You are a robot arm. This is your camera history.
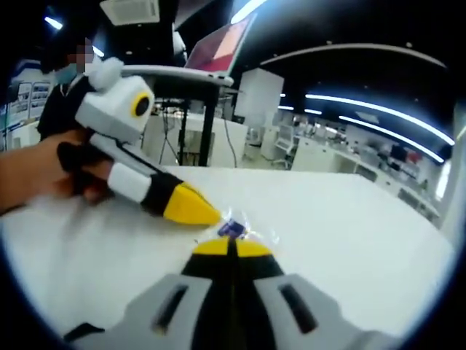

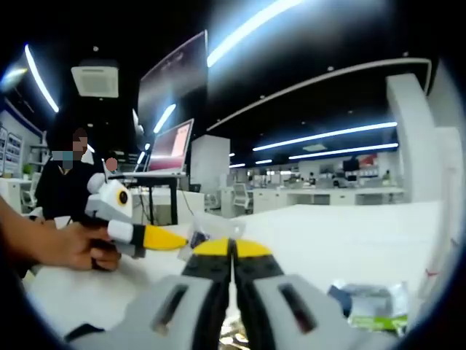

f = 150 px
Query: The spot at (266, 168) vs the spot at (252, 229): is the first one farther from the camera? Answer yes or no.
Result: yes
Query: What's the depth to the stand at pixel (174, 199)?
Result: It's roughly 0.76 m from the lens.
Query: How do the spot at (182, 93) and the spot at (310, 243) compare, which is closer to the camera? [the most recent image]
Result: It's the spot at (310, 243).
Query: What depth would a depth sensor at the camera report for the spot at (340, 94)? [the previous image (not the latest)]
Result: Roughly 3.41 m from the viewpoint.
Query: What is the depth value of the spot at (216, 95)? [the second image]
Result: It's roughly 2.99 m from the lens.
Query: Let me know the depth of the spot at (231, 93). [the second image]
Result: Its depth is about 2.90 m.
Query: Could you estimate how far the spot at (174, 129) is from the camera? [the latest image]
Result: Approximately 0.72 m.
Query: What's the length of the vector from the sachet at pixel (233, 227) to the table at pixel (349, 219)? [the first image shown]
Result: The distance is about 0.20 m.
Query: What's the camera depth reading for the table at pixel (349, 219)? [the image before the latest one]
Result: I'd say 0.19 m.
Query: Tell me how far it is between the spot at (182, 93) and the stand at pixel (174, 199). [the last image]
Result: 0.54 m or so.
